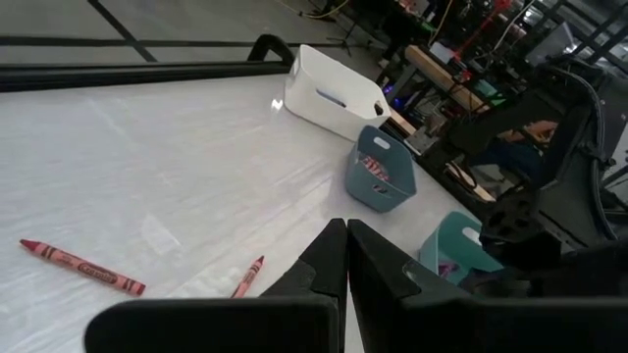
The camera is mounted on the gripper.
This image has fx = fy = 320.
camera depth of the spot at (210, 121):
0.461 m
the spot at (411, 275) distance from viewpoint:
0.067 m
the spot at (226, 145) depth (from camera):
0.441 m
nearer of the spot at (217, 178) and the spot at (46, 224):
The spot at (46, 224)
